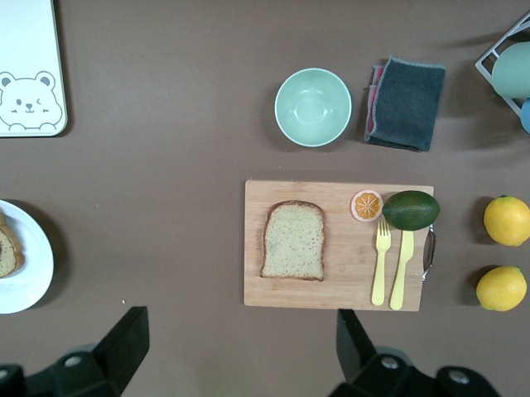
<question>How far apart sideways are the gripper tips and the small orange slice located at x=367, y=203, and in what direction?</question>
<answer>right 7 inches</answer>
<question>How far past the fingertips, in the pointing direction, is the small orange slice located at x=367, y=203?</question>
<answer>16 inches</answer>
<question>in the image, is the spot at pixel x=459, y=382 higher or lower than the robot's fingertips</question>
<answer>lower</answer>
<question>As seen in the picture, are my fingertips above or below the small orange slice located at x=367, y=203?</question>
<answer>below</answer>
